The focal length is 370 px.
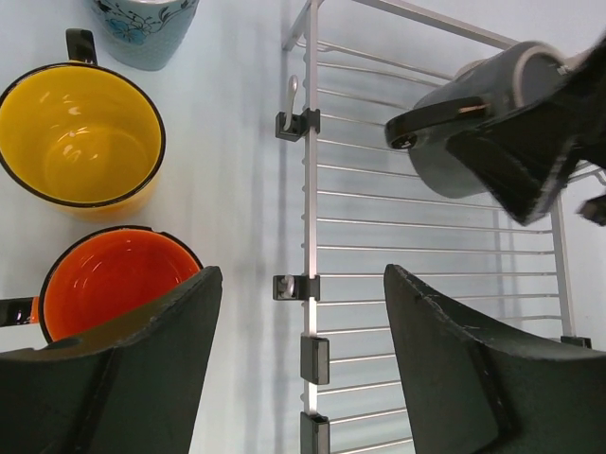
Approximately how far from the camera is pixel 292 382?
1.073 ft

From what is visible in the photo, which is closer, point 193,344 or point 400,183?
point 193,344

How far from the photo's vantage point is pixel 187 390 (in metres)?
0.109

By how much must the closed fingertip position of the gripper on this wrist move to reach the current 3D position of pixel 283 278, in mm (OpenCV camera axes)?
(-15, 19, 130)

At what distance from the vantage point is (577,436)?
50mm

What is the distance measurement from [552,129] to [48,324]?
27.6cm

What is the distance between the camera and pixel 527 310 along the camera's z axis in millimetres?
450

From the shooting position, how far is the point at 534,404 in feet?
0.182

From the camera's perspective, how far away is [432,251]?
403 mm

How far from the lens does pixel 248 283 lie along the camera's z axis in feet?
1.063

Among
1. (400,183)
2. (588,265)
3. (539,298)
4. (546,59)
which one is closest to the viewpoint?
(546,59)

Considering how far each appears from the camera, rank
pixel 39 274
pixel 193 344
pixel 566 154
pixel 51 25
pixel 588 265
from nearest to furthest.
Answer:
pixel 193 344 < pixel 566 154 < pixel 39 274 < pixel 51 25 < pixel 588 265

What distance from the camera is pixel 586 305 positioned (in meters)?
0.494

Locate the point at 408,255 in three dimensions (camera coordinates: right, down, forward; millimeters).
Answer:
(109, 28, 393)

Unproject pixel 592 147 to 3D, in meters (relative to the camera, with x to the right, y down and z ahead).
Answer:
(0.130, -0.038, 0.166)

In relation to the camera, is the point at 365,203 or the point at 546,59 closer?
the point at 546,59

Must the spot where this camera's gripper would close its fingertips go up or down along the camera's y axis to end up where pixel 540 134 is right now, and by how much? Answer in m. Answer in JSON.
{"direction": "up", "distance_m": 0.065}

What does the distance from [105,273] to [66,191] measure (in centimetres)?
6.8

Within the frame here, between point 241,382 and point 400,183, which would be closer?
point 241,382

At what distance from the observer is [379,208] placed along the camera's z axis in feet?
1.268

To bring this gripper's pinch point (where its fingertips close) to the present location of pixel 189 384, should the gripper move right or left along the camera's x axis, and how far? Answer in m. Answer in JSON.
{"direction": "left", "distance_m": 0.033}

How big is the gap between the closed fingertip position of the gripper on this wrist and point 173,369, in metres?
0.065

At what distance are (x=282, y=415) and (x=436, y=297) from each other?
10.36 inches

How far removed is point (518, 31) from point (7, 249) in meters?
0.650

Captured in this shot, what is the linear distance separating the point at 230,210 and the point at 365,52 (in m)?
0.229

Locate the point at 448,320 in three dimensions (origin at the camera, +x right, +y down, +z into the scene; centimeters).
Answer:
(3.4, 2.2, 8.9)

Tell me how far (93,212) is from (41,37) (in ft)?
0.567
